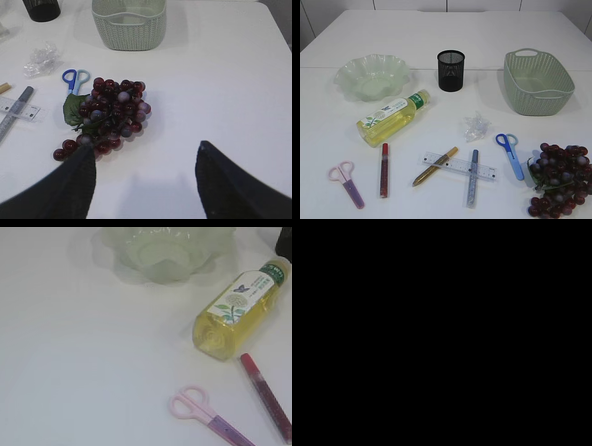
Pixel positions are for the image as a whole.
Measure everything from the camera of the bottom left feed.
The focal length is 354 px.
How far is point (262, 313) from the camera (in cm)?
46.8
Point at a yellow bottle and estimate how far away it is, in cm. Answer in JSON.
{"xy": [237, 304], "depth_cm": 44.4}
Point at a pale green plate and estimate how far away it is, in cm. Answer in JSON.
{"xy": [166, 247], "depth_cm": 62.8}
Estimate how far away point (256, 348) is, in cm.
48.4
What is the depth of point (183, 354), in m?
0.472
